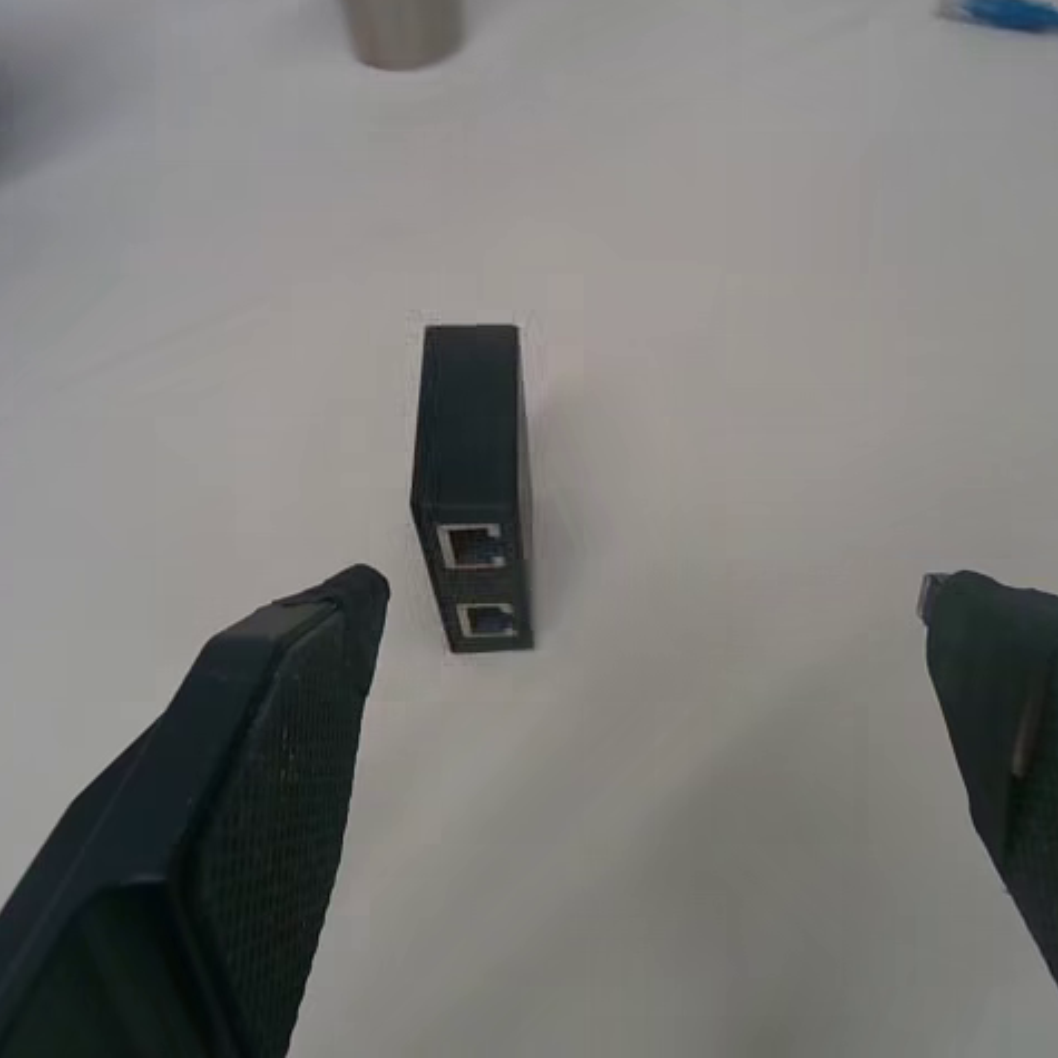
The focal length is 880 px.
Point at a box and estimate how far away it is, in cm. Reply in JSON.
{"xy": [471, 482], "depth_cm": 15.9}
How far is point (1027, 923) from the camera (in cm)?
7.9
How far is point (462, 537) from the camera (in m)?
0.161
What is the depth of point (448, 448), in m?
0.164
